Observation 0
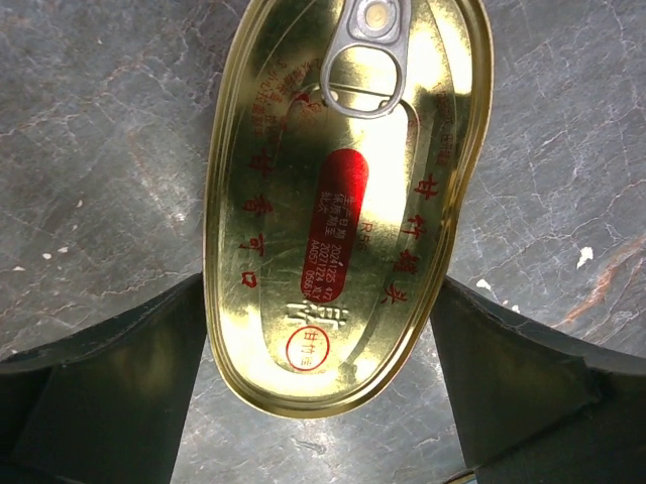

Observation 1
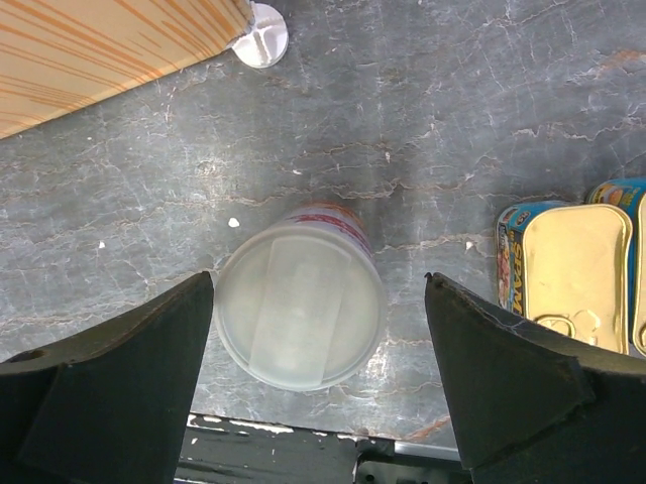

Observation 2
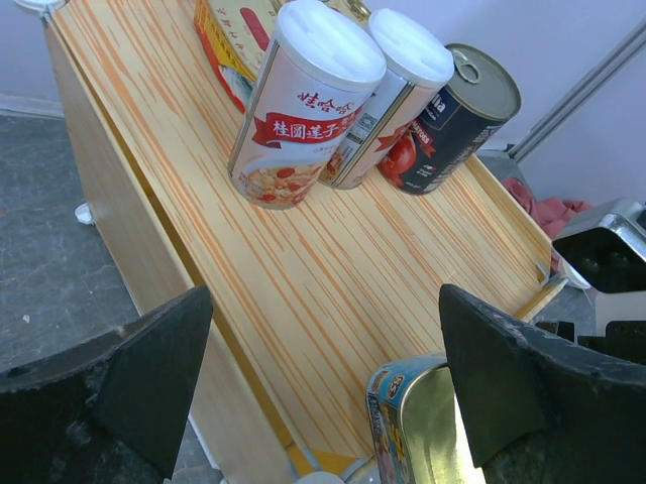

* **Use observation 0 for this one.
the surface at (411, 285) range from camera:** 12.7 centimetres
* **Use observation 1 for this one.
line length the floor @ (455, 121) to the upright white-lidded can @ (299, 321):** 17.0 centimetres
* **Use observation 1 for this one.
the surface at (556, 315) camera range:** 21.5 centimetres
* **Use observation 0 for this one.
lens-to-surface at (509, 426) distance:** 8.7 centimetres
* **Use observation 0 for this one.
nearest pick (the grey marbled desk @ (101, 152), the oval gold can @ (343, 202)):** The oval gold can
